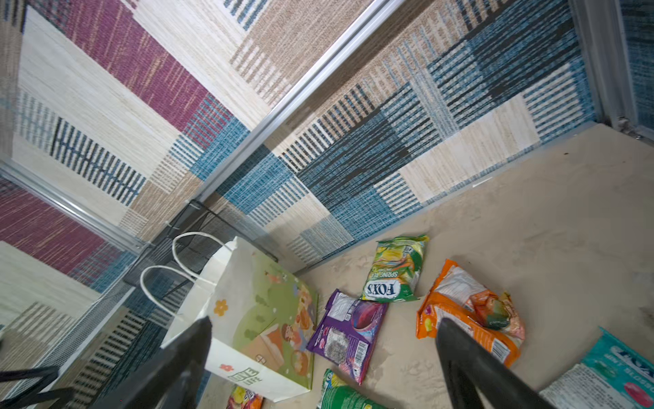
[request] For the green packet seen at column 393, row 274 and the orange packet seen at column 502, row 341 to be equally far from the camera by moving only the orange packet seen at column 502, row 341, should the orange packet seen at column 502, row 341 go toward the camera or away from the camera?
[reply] away from the camera
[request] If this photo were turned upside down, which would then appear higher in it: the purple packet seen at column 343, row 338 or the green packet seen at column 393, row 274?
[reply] the purple packet
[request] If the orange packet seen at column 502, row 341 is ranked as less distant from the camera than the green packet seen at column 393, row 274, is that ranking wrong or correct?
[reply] correct
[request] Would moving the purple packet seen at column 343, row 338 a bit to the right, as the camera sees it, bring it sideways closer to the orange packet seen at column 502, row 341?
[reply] yes
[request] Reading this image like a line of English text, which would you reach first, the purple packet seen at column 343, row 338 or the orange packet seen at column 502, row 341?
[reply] the purple packet
